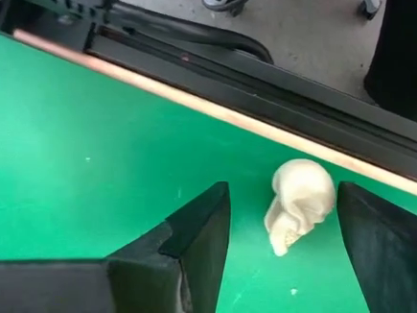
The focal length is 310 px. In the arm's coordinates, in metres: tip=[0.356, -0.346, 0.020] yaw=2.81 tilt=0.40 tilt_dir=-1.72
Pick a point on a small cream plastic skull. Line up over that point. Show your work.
Small cream plastic skull: pixel (302, 198)
Going straight down, the gripper lands at: (284, 197)
Gap right in the picture ≈ 0.005 m
Gap up in the picture ≈ 0.001 m
Picture right, in the arm's axes = (cos(yaw), sin(yaw)) = (cos(2.81), sin(2.81)) = (-0.946, 0.326)
Picture up, in the arm's axes = (-sin(yaw), cos(yaw)) = (-0.326, -0.946)
Move = gap right × picture right + gap up × picture up = 0.005 × (-0.946, 0.326) + 0.001 × (-0.326, -0.946) = (-0.005, 0.001) m
New position = tip + move = (0.356, -0.346) + (-0.005, 0.001) = (0.351, -0.345) m
Length of the move = √((-0.005)² + 0.001²) = 0.005 m
Lined up already (within 0.02 m)? 0.005 < 0.02, so yes
